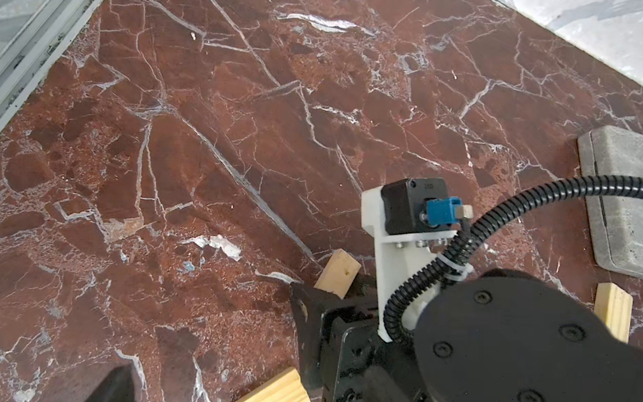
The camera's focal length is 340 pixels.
Prompt: does point (x=555, y=254) exceed 22 cm in distance from the camera
Reply YES or NO.
Response: YES.

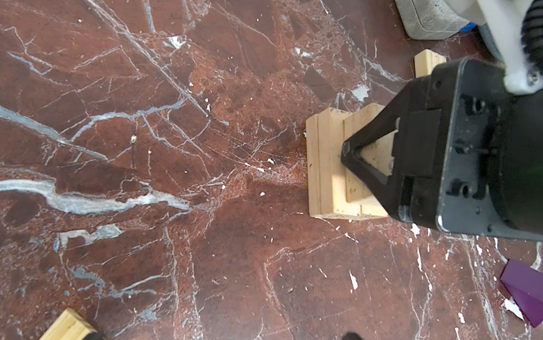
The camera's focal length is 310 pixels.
Prompt: does point (x=449, y=219) exceed 30 cm in distance from the camera
Reply YES or NO.
Response: NO.

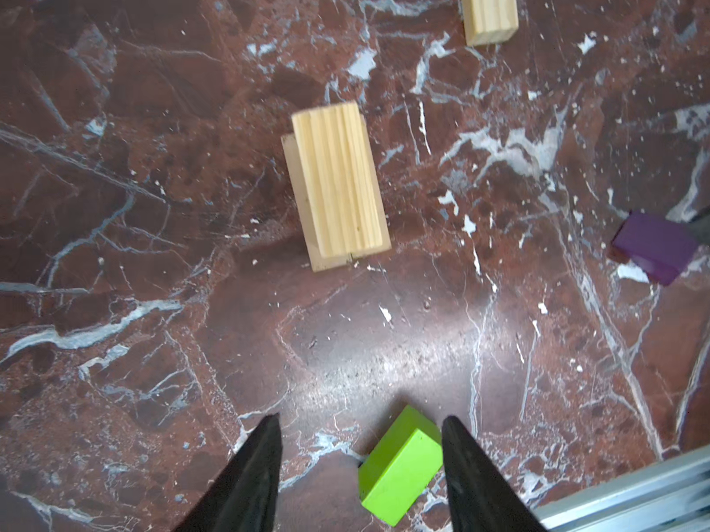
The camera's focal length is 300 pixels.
Prompt: does point (x=704, y=467) exceed 50 cm in distance from the camera
Reply YES or NO.
Response: NO.

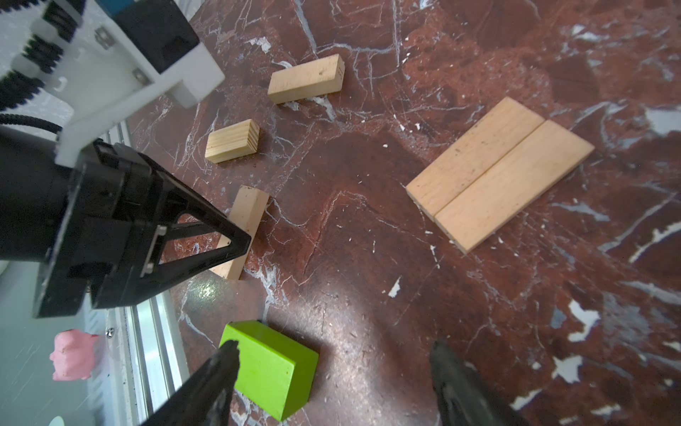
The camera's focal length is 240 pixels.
Prompt: does point (x=482, y=410) exceed 10 cm in distance from the camera
Reply YES or NO.
Response: NO.

